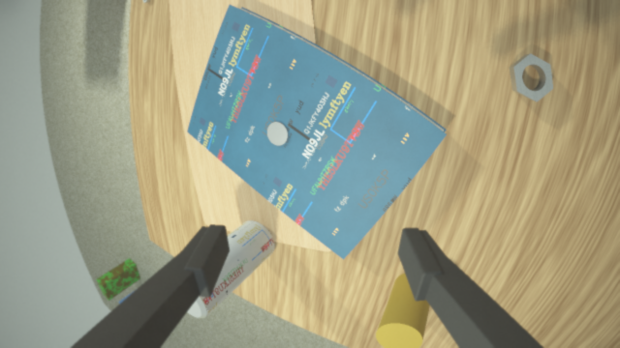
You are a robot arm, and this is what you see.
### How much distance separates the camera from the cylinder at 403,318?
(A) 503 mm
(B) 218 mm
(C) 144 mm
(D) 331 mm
(B)

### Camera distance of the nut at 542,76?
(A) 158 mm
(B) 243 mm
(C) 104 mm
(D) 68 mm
(A)

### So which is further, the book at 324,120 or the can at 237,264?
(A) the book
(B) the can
(B)

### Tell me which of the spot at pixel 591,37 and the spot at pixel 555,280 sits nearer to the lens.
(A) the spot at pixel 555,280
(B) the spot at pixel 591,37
(B)

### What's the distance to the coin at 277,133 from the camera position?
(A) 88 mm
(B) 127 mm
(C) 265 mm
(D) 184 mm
(C)

